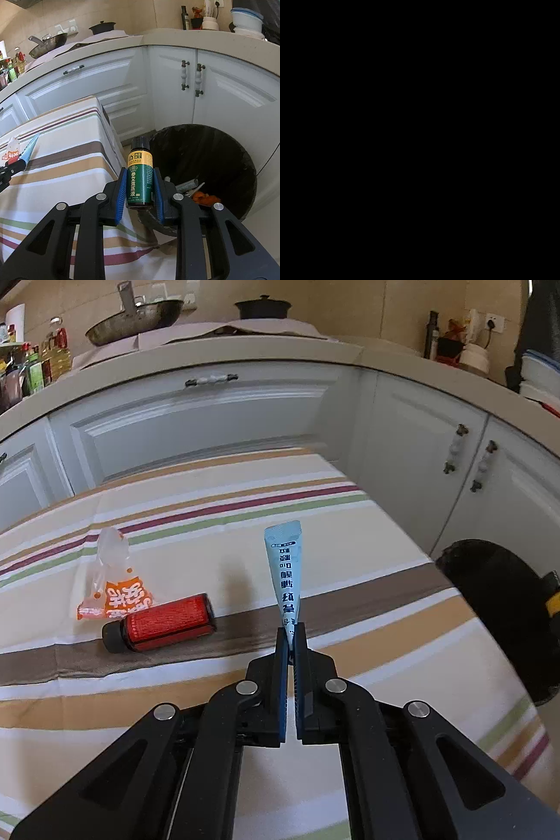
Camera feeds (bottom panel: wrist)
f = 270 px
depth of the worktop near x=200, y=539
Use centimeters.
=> 21.5 cm
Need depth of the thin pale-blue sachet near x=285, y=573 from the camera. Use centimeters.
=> 13.5 cm
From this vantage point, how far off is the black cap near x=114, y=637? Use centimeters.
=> 12.8 cm
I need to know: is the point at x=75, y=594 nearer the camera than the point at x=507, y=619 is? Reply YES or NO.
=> YES
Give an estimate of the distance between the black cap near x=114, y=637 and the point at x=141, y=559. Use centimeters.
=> 8.5 cm
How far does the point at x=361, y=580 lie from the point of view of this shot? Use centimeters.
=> 18.5 cm
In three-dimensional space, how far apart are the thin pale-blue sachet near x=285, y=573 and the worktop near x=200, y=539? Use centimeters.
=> 10.8 cm
